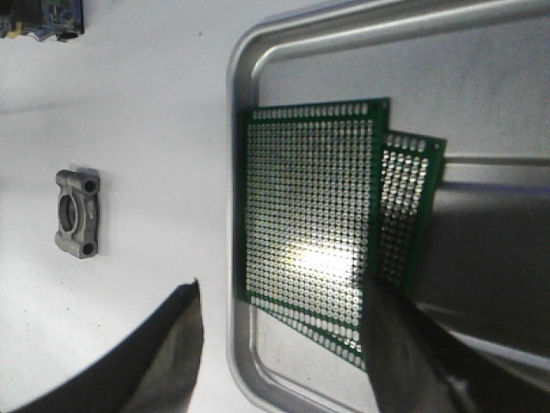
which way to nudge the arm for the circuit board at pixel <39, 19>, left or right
It's left for the circuit board at pixel <39, 19>.
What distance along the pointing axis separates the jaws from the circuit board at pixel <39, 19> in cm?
Close to 16.8 cm.
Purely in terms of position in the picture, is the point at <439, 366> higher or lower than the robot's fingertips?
The point at <439, 366> is lower in the picture.
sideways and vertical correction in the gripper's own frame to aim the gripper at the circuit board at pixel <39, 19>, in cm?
You'd move 13.9 cm to the left and 8.0 cm up.
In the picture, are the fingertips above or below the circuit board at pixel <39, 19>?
In the picture, the fingertips are below the circuit board at pixel <39, 19>.
